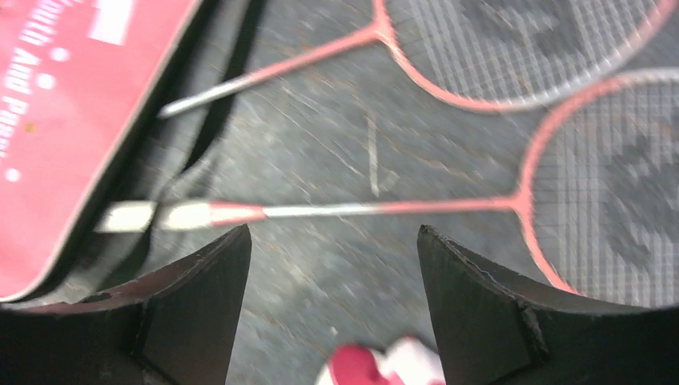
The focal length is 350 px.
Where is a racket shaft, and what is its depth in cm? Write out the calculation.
Location: (363, 35)
Endpoints: (158, 116), (375, 31)
Apparent size = √((375 − 158)² + (116 − 31)²) = 233 px
Real size ≈ 19.7 cm
Distance = focal length × real size ÷ apparent size = 350 × 19.7 ÷ 233 = 29.6 cm
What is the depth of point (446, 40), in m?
0.28
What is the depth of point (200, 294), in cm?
9.4
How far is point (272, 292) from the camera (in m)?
0.30
